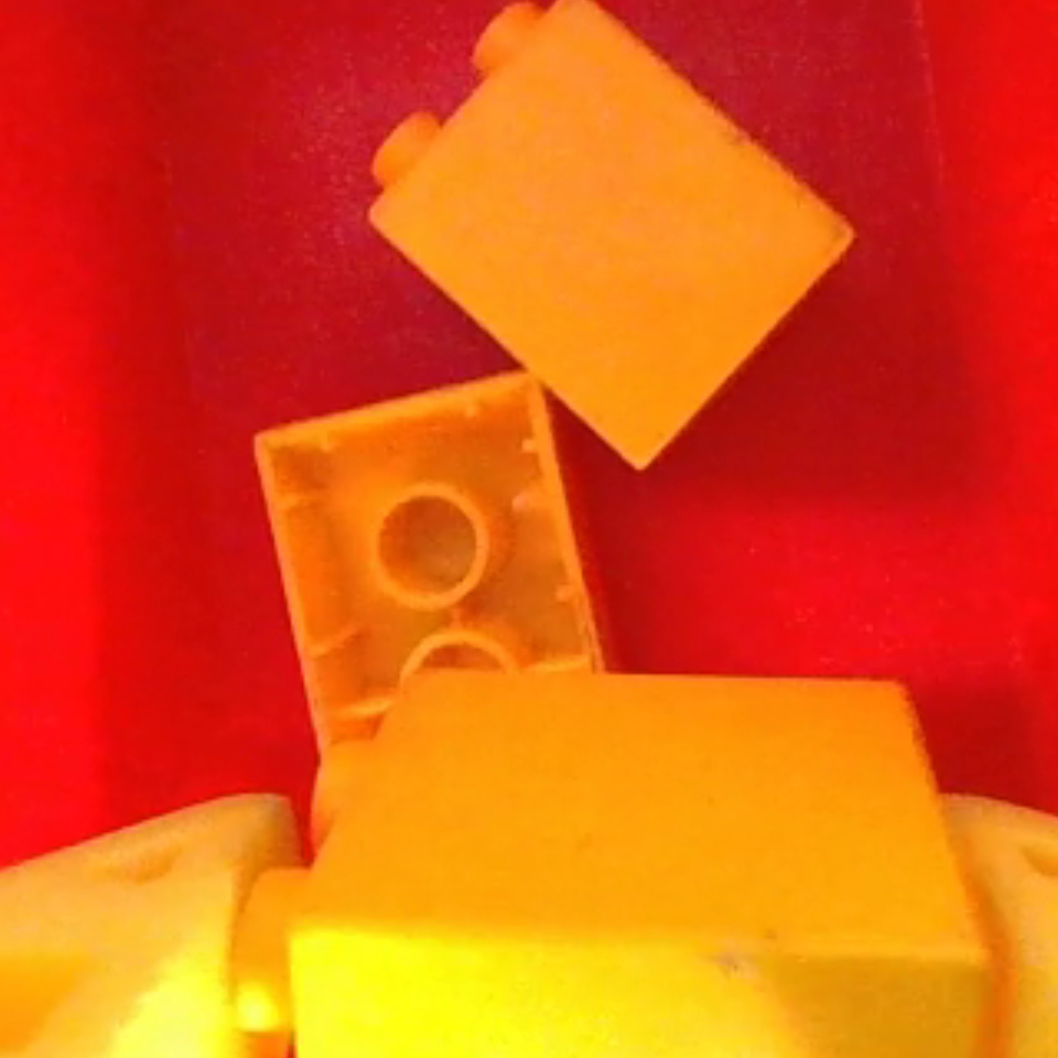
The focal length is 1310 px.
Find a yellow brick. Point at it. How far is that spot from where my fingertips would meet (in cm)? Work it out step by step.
Where the fingertips would meet: at (604, 862), depth ~ 9.3 cm
Yellow brick: at (590, 209), depth ~ 13.0 cm
Ahead = object depth - fingertip depth = 13.0 - 9.3 = 3.7 cm
Right of the fingertips ~ -0.1 cm
Down from the fingertips ~ -5.1 cm
Straight-line distance = sqrt(ahead**2 + right**2 + down**2) = sqrt(3.7**2 + (-0.1)**2 + (-5.1)**2) = 6.3 cm
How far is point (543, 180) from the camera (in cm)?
13.0
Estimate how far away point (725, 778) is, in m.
0.080
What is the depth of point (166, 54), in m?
0.167
